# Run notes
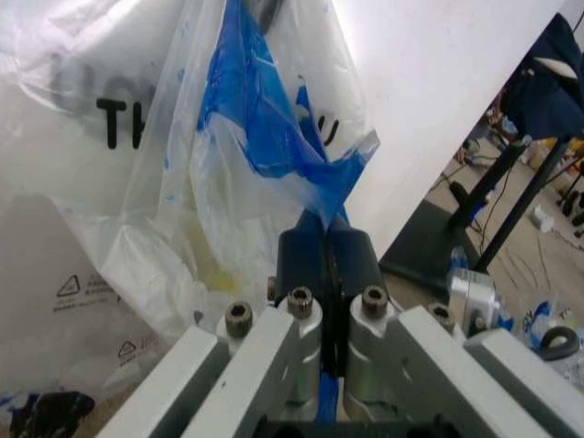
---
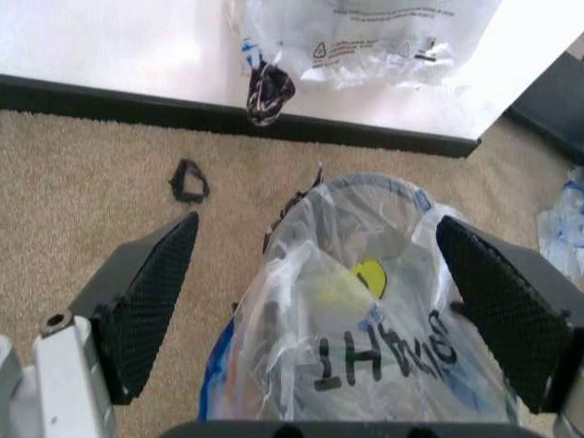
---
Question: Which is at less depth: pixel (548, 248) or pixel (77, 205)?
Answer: Pixel (77, 205) is closer.

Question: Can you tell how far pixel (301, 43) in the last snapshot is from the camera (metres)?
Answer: 0.368 m or so.

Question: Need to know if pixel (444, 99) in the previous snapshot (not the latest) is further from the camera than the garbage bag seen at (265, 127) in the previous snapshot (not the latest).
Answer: yes

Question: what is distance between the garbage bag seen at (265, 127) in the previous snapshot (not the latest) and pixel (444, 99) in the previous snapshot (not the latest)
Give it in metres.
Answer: About 0.452 m.

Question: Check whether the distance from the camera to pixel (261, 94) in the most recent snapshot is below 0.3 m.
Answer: no

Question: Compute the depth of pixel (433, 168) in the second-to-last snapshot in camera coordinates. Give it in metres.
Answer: Pixel (433, 168) in the second-to-last snapshot sits about 0.601 m away.

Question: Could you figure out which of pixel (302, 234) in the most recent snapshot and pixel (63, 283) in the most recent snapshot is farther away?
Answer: Pixel (63, 283) in the most recent snapshot.

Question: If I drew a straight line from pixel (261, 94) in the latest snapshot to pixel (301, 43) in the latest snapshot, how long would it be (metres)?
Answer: About 0.067 m.

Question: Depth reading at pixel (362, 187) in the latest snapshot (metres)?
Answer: It's 0.288 m away.

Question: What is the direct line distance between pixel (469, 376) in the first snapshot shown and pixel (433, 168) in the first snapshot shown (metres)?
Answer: roughly 0.601 m

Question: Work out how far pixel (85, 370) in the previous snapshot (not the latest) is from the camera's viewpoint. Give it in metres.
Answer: 0.304 m, roughly.

